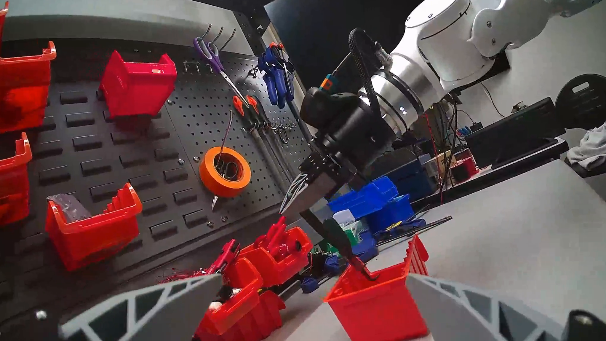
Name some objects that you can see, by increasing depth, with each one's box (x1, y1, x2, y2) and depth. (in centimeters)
- red plastic bin: [45, 183, 142, 271], 30.7 cm
- red plastic bin: [100, 50, 177, 118], 46.7 cm
- red plastic bin: [239, 227, 312, 287], 46.7 cm
- orange tape roll: [199, 146, 251, 197], 61.2 cm
- blue plastic bin: [328, 176, 398, 219], 80.0 cm
- blue pliers: [251, 42, 294, 109], 82.4 cm
- blue plastic bin: [366, 195, 415, 233], 83.2 cm
- black monitor: [465, 97, 565, 168], 87.0 cm

